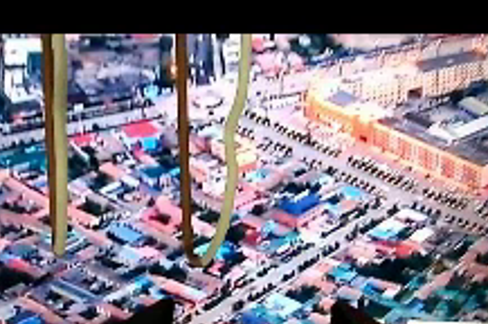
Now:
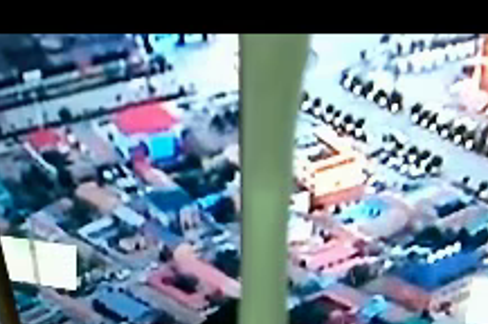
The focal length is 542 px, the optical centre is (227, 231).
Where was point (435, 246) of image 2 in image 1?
[295, 192]
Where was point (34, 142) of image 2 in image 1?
[77, 141]
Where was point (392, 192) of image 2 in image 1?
[270, 165]
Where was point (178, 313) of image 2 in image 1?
[159, 237]
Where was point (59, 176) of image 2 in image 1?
[90, 159]
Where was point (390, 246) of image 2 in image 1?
[273, 193]
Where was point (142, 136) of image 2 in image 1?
[139, 137]
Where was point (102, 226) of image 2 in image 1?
[114, 186]
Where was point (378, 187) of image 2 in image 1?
[263, 163]
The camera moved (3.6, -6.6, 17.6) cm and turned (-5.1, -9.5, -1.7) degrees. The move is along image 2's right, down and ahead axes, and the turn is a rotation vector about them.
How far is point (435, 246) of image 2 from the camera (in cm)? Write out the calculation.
Same point in image 1: (295, 192)
Lens distortion: small
Corrected for the turn = (295, 192) rotated by (5.1, 9.5, 1.7) degrees = (392, 144)
Parallax in y = 144 - 246 = -102 px
Pixels from centre = 144 - 231 = -87 px
Depth = (focal length × move down - pixels from centre × move ahead) / parallax = (542 × (-6.6) - (-87) × 17.6) / (-102) = (-3577.2 - (-1531.2)) / (-102) = -2046 / (-102) = 20.1 cm
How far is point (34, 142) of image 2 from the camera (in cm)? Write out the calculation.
Same point in image 1: (77, 141)
Lens distortion: small
Corrected for the turn = (77, 141) rotated by (5.1, 9.5, 1.7) degrees = (172, 91)
Parallax in x = 172 - 34 = 138 px
Pixels from centre = 172 - 227 = -55 px
Depth = (focal length × move right - pixels from centre × move ahead) / parallax = (542 × 3.6 - (-55) × 17.6) / 138 = (1951.2 - (-968)) / 138 = 2919.2 / 138 = 21.2 cm
